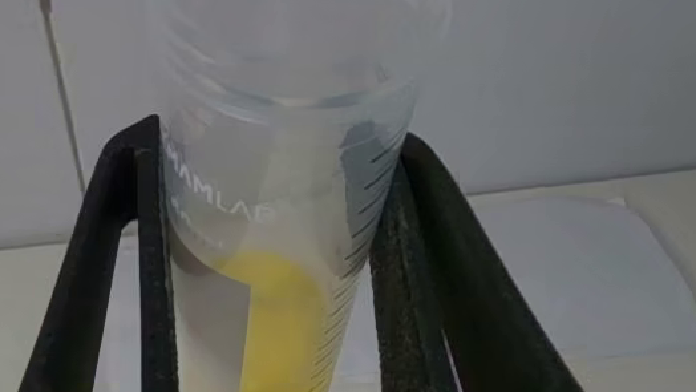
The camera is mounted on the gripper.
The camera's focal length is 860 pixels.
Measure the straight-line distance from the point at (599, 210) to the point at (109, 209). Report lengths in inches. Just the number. 17.7
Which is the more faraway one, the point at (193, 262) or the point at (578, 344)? point at (578, 344)
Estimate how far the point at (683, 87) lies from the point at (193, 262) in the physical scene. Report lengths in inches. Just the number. 17.1
